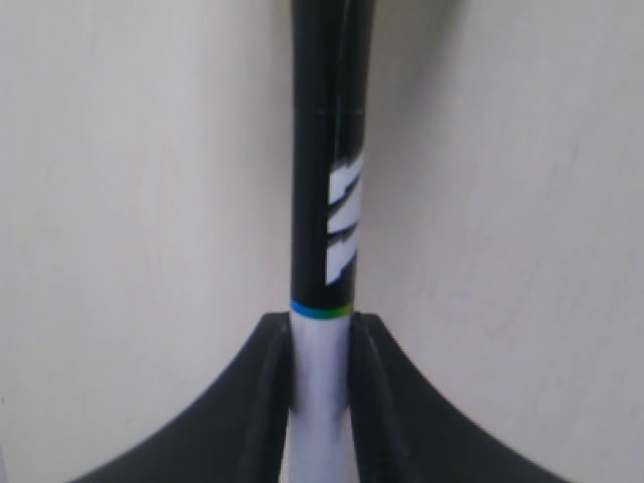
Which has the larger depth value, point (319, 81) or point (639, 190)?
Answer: point (639, 190)
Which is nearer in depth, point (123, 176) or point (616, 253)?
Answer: point (616, 253)
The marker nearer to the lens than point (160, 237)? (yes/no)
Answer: Yes
